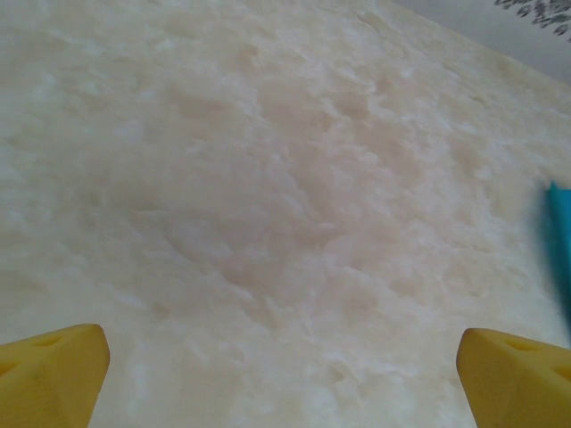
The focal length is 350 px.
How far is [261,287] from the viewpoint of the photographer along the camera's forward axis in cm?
24.2

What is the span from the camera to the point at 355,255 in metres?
0.274

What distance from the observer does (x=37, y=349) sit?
3.00 inches

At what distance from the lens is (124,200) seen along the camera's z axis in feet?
0.782

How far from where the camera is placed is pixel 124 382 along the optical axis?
0.196m

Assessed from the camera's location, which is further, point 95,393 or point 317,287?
point 317,287

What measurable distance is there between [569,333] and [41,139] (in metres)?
0.452

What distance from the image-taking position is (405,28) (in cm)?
42.3

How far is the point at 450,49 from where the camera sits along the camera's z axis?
17.09 inches

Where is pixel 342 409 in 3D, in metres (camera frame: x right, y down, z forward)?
(0.040, 0.124, 0.224)

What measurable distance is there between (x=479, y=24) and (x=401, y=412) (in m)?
0.488

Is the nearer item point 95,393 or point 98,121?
point 95,393

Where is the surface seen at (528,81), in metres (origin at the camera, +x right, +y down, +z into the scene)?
(0.330, -0.180, 0.460)

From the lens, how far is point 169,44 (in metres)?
0.304

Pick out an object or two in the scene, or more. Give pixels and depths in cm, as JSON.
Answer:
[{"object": "blue strip", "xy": [559, 245], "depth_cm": 34.7}]

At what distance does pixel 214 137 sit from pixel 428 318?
21.9 centimetres

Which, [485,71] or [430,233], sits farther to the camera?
[485,71]

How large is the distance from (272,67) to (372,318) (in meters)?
0.240
